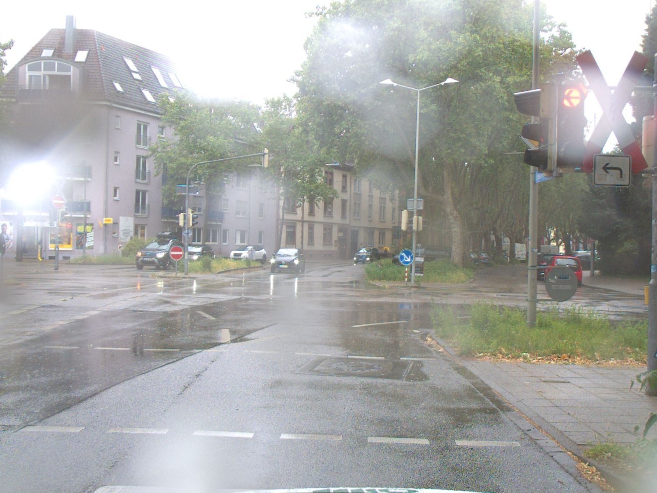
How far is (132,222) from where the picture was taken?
5511cm

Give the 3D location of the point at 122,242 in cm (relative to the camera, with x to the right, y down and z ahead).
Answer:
(-1688, -30, 5435)

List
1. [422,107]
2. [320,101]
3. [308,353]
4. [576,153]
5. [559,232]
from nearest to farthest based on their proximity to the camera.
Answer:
[576,153], [559,232], [308,353], [422,107], [320,101]

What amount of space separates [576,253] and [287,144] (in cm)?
5736

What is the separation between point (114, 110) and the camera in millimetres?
53382

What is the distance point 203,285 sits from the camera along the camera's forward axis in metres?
35.2

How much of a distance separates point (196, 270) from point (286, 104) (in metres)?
33.1

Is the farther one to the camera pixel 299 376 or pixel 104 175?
pixel 104 175

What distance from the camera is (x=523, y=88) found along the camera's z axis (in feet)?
23.6

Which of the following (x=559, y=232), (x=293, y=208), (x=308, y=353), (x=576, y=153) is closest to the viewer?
(x=576, y=153)

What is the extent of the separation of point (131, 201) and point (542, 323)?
48.3m

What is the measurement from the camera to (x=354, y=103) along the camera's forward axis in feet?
113

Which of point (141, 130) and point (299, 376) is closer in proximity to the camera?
point (299, 376)

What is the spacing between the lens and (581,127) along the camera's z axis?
23.4 feet

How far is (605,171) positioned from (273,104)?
5858 cm

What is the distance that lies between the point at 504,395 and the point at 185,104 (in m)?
51.6

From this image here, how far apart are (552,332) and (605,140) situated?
4227mm

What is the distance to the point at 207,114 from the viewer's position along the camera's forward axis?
170 feet

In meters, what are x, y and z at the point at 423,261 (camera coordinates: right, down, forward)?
(4.62, 0.67, 32.20)

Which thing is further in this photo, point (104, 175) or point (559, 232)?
point (104, 175)

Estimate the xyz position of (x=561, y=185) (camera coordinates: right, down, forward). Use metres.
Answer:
(2.54, -0.64, 7.21)

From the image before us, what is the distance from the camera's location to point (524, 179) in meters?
7.31

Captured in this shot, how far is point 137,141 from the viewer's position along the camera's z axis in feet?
183
